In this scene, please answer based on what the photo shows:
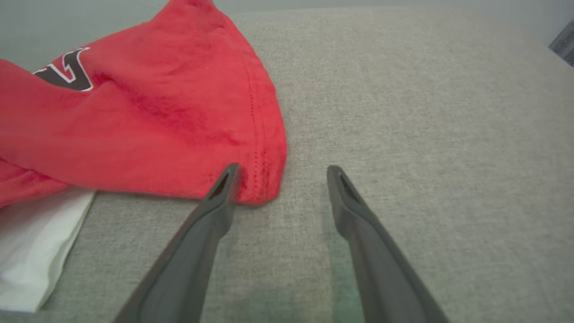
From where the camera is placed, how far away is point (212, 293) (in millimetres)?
89

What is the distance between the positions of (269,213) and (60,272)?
0.325 ft

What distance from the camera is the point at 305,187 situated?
0.115m

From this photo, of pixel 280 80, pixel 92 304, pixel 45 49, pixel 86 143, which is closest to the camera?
pixel 92 304

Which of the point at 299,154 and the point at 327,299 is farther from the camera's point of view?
the point at 299,154

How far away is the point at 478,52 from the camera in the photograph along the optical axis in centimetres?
19.0

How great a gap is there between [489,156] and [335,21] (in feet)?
0.626

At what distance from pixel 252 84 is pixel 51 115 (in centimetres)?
13.6

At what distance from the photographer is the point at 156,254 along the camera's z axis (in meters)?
0.097

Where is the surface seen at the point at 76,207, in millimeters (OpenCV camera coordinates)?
(-109, 26, 110)

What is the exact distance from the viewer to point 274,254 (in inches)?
3.82

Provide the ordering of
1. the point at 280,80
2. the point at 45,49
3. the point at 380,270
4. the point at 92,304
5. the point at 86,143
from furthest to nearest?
the point at 45,49 → the point at 280,80 → the point at 86,143 → the point at 92,304 → the point at 380,270

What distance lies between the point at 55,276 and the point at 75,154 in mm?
59

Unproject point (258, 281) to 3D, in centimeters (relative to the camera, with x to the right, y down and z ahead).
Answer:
(-1.1, 5.1, 9.1)

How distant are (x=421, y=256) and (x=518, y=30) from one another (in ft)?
0.964

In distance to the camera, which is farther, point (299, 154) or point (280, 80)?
point (280, 80)

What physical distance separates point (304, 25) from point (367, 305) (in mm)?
242

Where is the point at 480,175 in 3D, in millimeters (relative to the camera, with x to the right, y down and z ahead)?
(108, 9, 118)

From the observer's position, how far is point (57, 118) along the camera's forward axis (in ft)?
0.439

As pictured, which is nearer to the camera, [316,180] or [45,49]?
[316,180]

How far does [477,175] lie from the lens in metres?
0.118

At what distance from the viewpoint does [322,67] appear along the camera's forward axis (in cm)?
17.5

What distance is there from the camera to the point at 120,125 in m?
0.127
